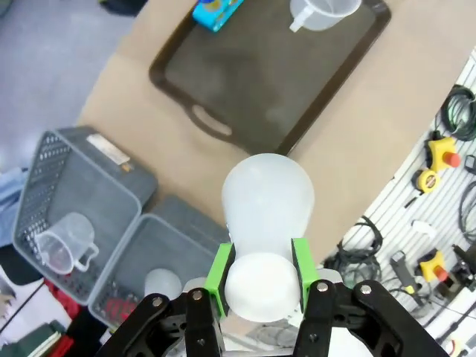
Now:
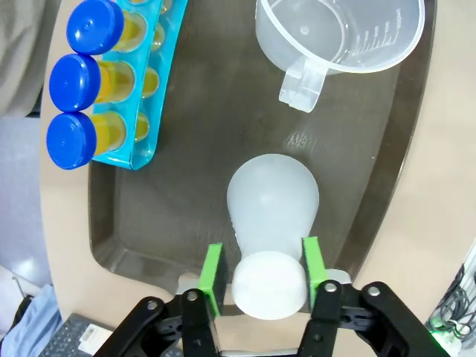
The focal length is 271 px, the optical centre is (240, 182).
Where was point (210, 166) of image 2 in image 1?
[241, 50]
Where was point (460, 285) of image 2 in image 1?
[376, 260]
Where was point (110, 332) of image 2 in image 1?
[111, 145]
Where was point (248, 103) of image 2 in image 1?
[273, 29]
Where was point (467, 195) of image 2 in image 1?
[384, 142]
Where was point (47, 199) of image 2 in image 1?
[130, 36]
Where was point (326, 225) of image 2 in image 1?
[289, 108]
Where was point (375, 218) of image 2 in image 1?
[318, 111]
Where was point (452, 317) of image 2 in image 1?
hidden
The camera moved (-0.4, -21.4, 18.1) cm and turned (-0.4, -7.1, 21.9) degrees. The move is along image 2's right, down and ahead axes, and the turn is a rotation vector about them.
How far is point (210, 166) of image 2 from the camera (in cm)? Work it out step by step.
Same point in image 1: (241, 50)
Lens distortion: too large to triangulate
Depth ≈ 25.5 cm
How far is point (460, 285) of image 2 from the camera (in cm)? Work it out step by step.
Same point in image 1: (376, 260)
Lens distortion: too large to triangulate
Depth ≈ 47.6 cm
